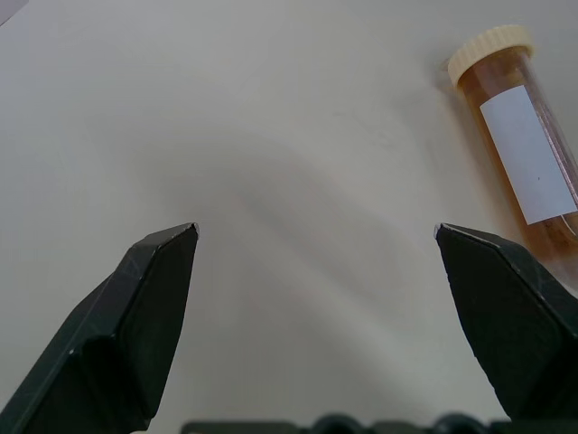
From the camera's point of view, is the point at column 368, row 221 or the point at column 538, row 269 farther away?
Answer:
The point at column 368, row 221.
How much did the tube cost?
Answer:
The photo doesn't show a price, so I can't tell what the tube cost.
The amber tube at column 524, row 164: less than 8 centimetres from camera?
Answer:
Nope.
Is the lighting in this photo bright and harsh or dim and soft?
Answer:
The lighting is fairly dim and soft, with faint, blurry shadows on the surface.
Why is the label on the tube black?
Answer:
The label on the tube is white, not black.
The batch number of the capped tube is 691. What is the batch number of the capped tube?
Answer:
The batch number of the capped tube is 691.
